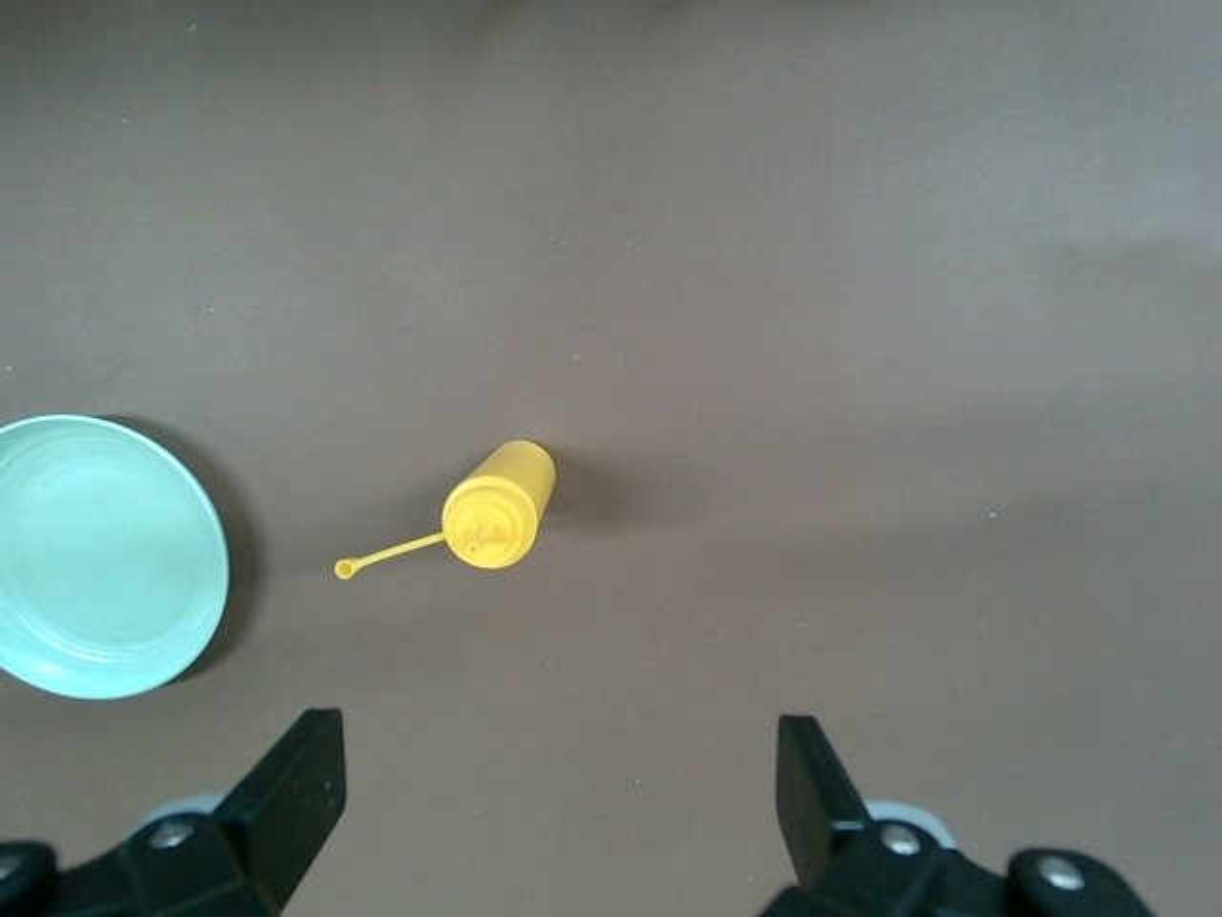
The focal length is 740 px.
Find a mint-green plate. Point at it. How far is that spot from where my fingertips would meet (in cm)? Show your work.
Where the fingertips would meet: at (566, 730), depth ≈ 16.4 cm
Mint-green plate: at (111, 535), depth ≈ 51.0 cm
Forward = object depth - fingertip depth = 51.0 - 16.4 = 34.6 cm
Right of the fingertips ≈ -34.0 cm
Down from the fingertips ≈ -0.8 cm
Straight-line distance = √(forward² + right² + down²) = √(34.6² + (-34.0)² + (-0.8)²) = 48.5 cm
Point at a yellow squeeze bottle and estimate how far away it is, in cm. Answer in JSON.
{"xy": [493, 511], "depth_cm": 35.7}
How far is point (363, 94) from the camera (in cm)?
46.6
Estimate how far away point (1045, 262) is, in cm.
47.7
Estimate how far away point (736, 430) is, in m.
0.497
